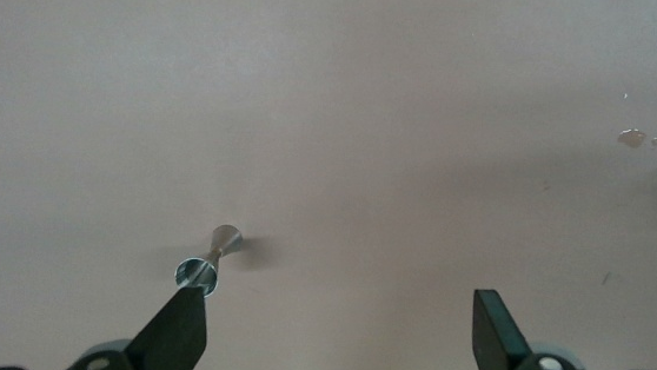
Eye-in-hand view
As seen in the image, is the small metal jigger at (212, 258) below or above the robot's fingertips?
above
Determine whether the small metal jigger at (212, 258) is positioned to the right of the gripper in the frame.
no
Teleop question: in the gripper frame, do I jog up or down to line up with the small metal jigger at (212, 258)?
down
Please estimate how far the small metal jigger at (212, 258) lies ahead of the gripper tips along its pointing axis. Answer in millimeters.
369 millimetres
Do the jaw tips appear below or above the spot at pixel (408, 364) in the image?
above
